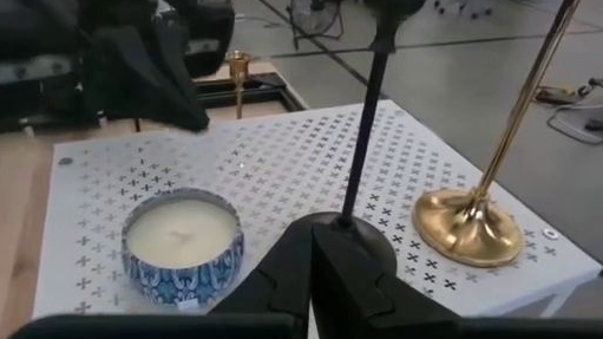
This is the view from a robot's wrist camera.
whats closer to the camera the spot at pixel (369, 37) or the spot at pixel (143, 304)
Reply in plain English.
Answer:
I'd say the spot at pixel (143, 304).
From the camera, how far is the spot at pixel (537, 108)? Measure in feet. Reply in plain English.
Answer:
Depth: 9.0 feet.
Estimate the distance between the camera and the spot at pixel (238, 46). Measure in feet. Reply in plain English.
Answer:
Roughly 10.2 feet.
